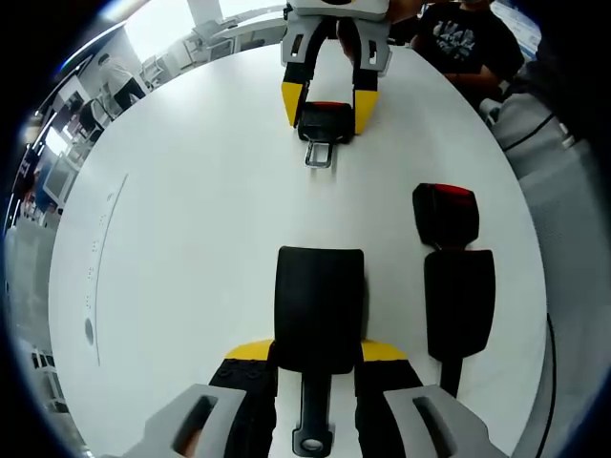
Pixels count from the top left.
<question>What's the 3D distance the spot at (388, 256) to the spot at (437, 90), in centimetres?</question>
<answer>32.2 centimetres</answer>
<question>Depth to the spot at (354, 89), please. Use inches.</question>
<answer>5.7 inches</answer>
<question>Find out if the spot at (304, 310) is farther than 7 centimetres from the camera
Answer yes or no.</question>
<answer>yes</answer>
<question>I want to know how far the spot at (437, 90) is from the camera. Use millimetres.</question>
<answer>220 millimetres</answer>
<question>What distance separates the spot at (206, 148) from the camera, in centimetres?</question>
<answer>19.7 centimetres</answer>
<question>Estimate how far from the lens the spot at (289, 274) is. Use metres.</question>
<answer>0.108 metres</answer>
